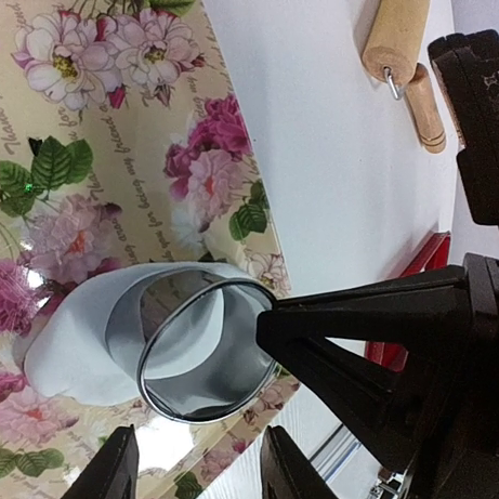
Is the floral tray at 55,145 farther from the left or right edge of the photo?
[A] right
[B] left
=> [A]
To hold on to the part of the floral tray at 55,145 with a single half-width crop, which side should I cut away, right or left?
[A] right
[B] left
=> [A]
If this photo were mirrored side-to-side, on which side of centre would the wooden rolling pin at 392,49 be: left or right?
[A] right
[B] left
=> [B]
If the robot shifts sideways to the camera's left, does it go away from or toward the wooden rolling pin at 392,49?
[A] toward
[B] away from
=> [B]
